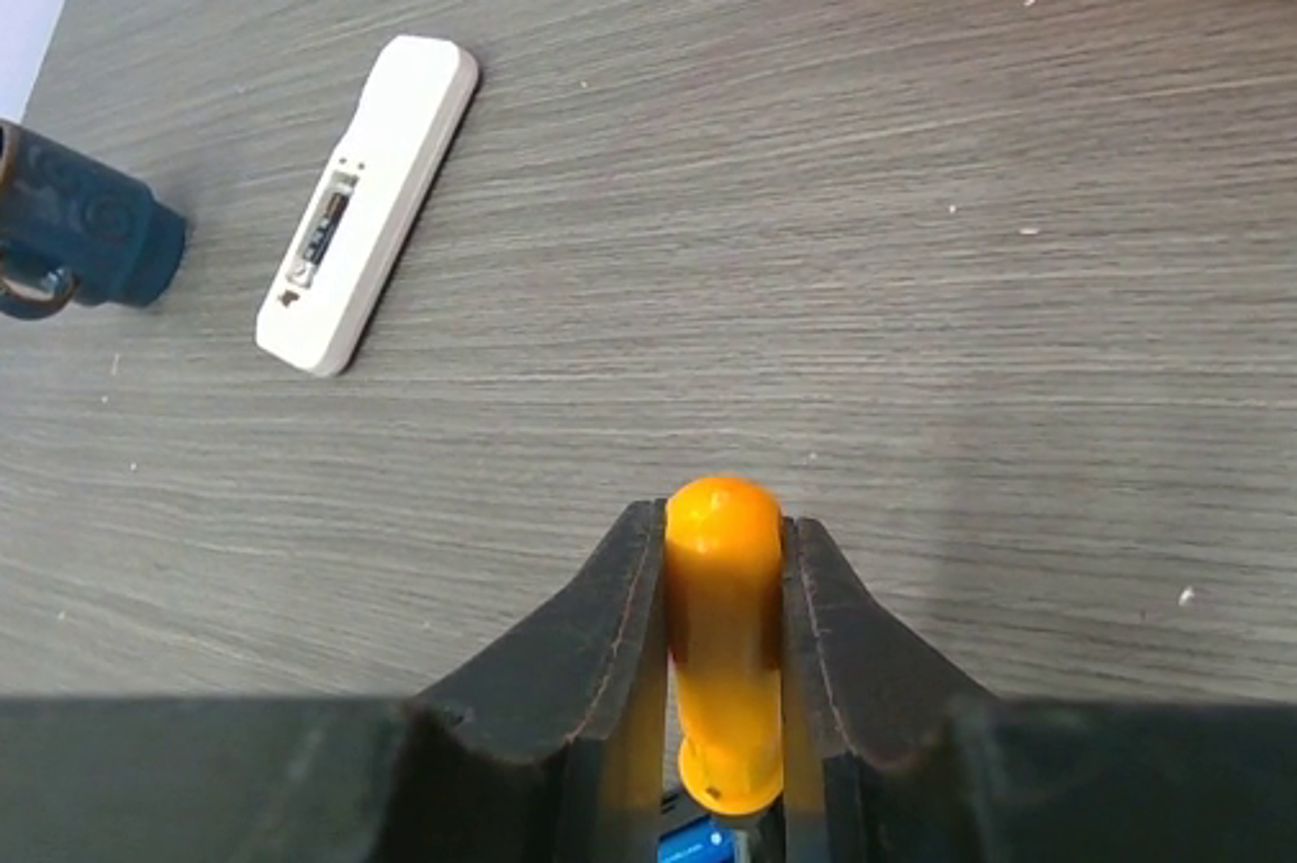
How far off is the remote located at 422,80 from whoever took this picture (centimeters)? Somewhere near 36.6 cm.
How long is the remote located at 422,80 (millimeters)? Roughly 129 mm.
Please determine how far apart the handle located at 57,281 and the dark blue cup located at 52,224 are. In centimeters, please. Close to 2.4 cm.
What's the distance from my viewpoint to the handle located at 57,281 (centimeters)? Roughly 42.5 cm.
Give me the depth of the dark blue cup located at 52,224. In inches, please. Roughly 16.4 in.
